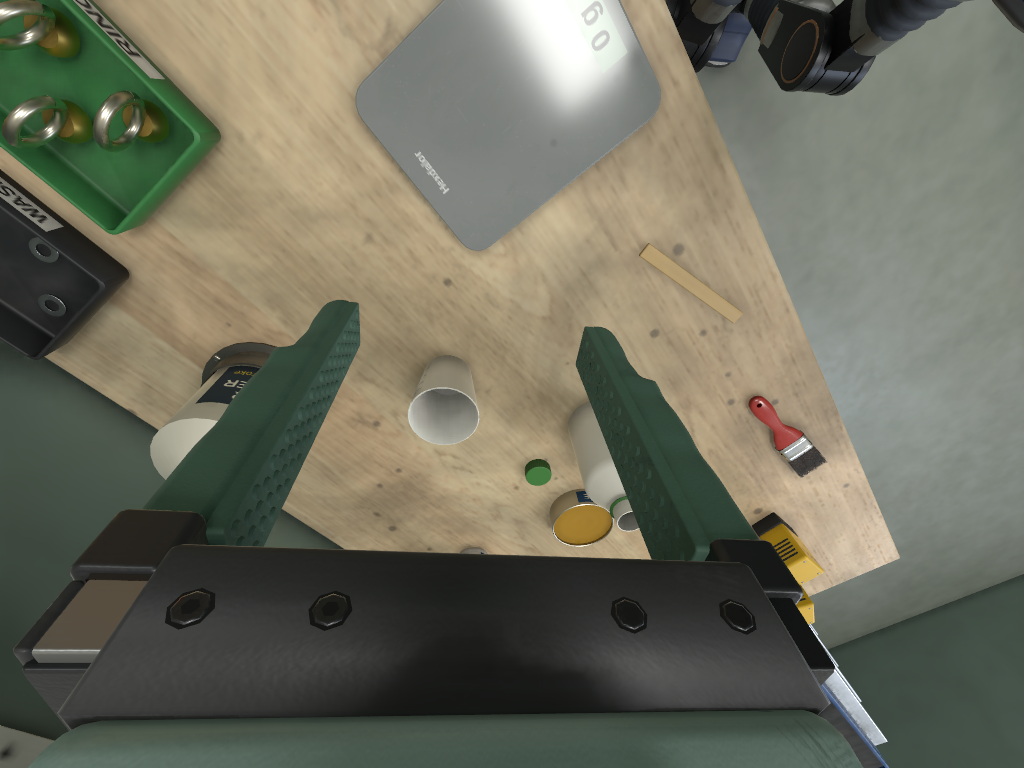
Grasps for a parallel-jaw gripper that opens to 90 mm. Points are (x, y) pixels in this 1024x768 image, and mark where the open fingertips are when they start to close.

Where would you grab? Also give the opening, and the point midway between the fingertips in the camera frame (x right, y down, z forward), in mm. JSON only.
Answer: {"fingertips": [[407, 377], [485, 382]], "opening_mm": 83, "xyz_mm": [-69, -4, 479]}

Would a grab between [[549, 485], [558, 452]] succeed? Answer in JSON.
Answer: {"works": false, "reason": "slips"}

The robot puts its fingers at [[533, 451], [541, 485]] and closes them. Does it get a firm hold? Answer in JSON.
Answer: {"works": true}

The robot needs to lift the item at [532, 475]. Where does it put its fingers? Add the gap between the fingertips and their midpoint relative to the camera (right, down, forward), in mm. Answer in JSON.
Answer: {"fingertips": [[517, 472], [556, 465]], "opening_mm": 55, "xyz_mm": [35, 118, 623]}

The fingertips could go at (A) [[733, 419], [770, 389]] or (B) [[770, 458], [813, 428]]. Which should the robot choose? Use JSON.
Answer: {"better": "B", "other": "off_balance"}

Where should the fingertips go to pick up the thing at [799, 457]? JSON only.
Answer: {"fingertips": [[762, 453], [809, 421]]}

